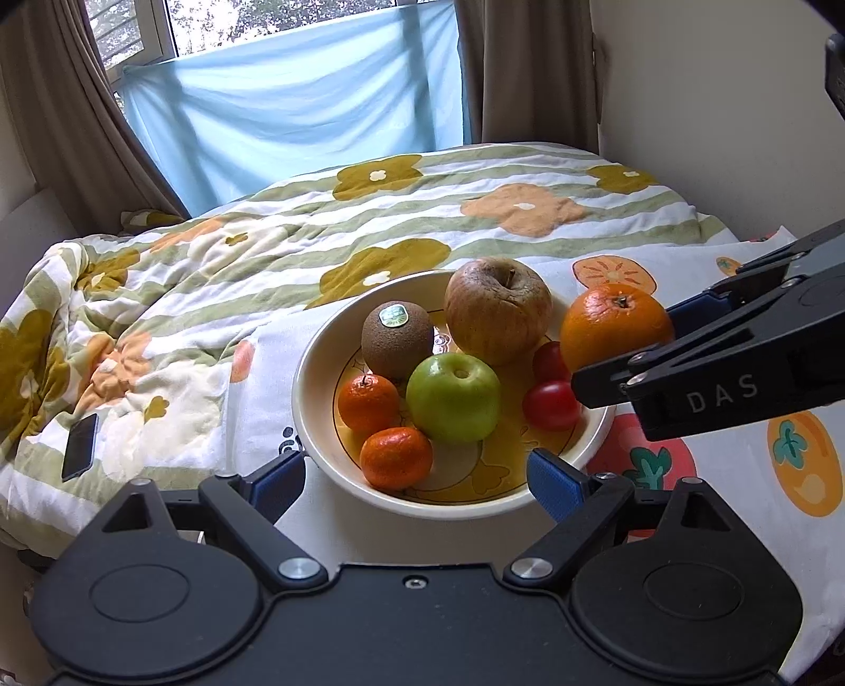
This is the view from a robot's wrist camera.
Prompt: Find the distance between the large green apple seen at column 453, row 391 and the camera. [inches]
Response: The depth is 7.9 inches.

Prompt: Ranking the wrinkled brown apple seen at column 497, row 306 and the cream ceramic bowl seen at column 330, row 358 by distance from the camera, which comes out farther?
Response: The cream ceramic bowl is more distant.

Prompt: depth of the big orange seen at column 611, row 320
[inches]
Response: Somewhere near 6.1 inches.

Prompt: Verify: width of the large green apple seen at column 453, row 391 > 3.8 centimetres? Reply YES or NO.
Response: YES.

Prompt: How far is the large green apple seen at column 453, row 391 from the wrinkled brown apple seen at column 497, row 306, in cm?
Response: roughly 6.2 centimetres

